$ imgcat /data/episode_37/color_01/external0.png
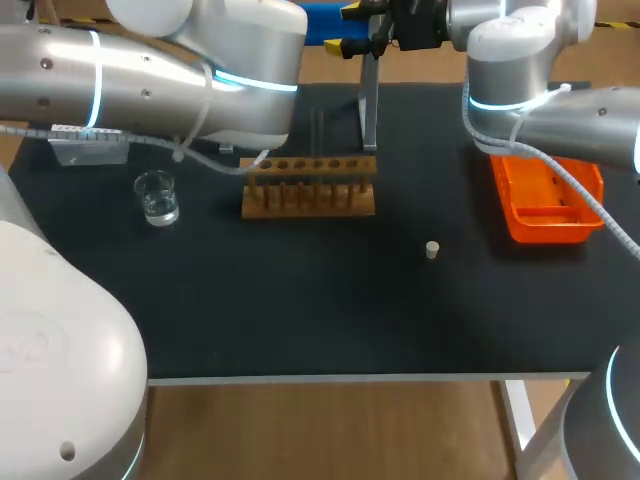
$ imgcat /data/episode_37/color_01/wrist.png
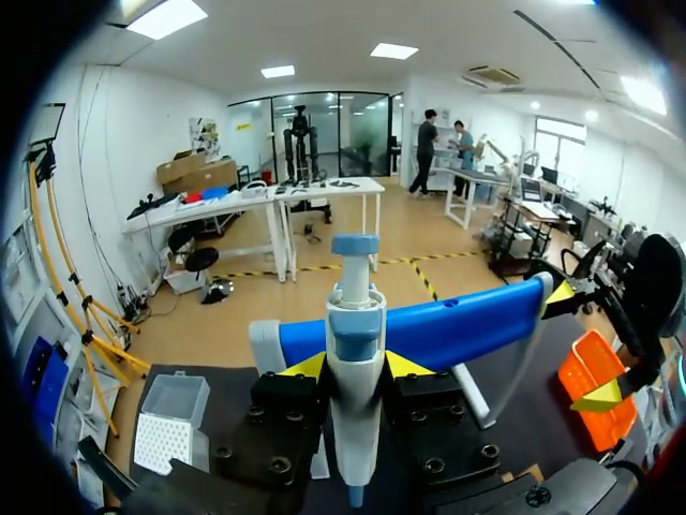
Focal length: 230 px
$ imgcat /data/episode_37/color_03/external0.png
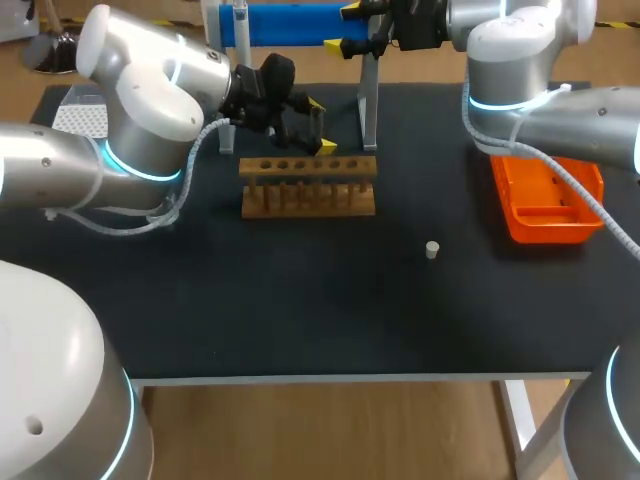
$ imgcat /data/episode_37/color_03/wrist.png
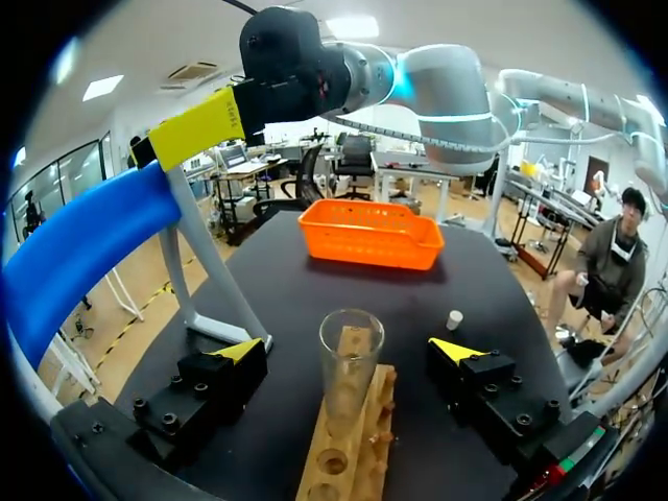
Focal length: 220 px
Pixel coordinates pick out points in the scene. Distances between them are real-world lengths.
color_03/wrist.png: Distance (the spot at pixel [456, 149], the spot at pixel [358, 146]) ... 3.21 m
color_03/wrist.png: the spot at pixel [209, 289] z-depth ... 0.38 m
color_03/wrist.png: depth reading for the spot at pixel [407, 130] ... 4.21 m
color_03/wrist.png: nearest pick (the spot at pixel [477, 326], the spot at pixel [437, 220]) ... The spot at pixel [477, 326]
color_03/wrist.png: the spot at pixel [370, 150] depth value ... 3.02 m
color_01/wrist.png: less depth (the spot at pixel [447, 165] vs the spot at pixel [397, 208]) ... The spot at pixel [397, 208]
